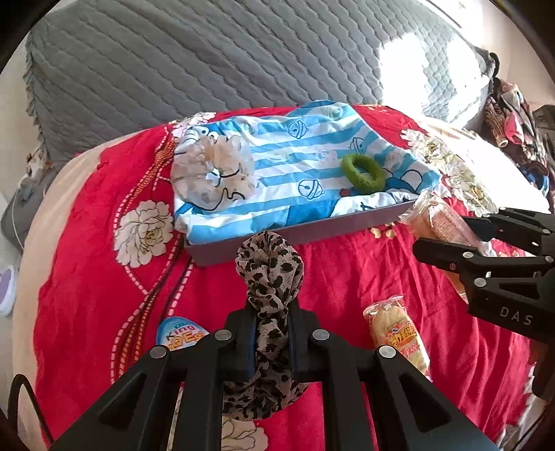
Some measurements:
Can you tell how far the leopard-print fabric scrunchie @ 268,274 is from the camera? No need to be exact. 10 centimeters from the camera.
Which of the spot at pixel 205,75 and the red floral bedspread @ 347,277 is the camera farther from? The spot at pixel 205,75 is further away.
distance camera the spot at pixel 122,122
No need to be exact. Around 41 centimeters.
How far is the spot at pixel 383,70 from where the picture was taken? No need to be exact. The spot at pixel 383,70 sits about 49 centimeters away.
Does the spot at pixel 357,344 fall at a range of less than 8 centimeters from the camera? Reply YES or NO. NO
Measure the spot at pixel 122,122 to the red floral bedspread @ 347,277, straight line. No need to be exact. I'd say 64 centimeters.
